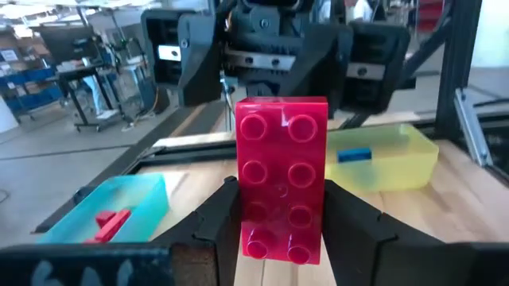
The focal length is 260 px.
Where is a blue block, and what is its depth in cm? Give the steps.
Location: (358, 154)
Edge pixels: (337, 156), (371, 152)
Span in pixels = √((371 − 337)² + (156 − 152)²) = 34 px
Physical span ≈ 6.1 cm
Distance from the camera = focal length × physical span ÷ span in pixels = 260 × 6.1 ÷ 34 = 46.6 cm
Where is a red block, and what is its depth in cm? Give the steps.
Location: (281, 122)
Edge pixels: (238, 180), (324, 180)
Span in pixels = 324 − 238 = 86 px
Physical span ≈ 3.1 cm
Distance from the camera = focal length × physical span ÷ span in pixels = 260 × 3.1 ÷ 86 = 9.4 cm
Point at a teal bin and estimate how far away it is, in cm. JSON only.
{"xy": [133, 191], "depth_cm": 50.7}
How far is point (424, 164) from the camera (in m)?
0.40
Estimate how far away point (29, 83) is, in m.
4.29
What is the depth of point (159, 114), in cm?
394.5
